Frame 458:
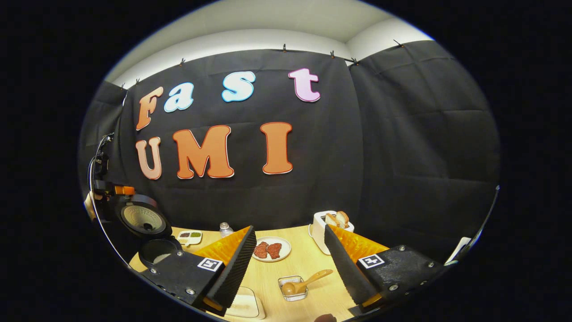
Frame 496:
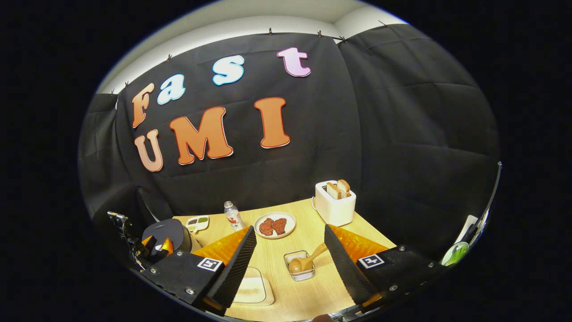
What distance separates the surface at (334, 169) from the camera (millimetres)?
around 805 millimetres

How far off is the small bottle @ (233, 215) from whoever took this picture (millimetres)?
around 499 millimetres

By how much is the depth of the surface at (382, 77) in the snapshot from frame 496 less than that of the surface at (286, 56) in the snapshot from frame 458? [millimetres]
146 millimetres

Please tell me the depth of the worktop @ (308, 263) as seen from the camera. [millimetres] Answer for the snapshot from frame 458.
around 406 millimetres

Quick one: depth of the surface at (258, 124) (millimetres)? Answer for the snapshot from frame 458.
around 668 millimetres

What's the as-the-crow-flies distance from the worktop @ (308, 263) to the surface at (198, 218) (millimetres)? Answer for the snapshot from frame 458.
around 647 millimetres

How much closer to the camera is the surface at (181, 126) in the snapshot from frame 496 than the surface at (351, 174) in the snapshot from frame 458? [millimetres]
203 millimetres

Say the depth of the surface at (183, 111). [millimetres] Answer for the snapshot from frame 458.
around 579 millimetres

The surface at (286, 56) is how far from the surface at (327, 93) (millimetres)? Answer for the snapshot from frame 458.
around 384 millimetres

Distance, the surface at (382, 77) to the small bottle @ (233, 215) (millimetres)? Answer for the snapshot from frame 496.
around 1045 millimetres

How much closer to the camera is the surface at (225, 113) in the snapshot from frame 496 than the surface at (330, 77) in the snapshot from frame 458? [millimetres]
98 millimetres

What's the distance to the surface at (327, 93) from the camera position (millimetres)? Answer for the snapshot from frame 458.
around 721 millimetres

